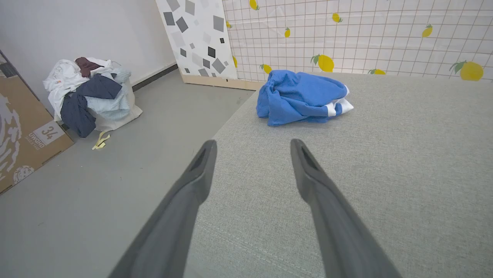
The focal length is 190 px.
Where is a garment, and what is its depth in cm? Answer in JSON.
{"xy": [300, 97], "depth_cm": 32.8}
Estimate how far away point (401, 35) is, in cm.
75.8
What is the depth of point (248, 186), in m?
0.282
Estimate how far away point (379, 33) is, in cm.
78.8
